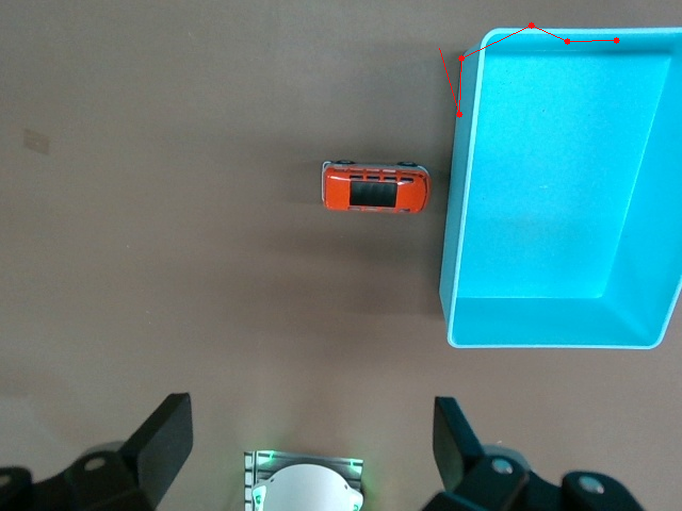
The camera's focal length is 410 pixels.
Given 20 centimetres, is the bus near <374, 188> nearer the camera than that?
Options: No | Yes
No
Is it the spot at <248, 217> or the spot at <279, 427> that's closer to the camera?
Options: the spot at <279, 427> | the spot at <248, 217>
the spot at <248, 217>
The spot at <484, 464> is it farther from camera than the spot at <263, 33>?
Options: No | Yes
No
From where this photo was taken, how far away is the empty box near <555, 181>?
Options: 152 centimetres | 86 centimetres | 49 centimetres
49 centimetres
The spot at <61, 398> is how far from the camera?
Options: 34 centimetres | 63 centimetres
63 centimetres
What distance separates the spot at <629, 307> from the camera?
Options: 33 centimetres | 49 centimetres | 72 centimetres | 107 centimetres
49 centimetres
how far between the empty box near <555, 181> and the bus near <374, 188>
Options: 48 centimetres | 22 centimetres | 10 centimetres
22 centimetres
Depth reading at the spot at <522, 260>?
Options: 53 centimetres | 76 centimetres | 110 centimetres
53 centimetres
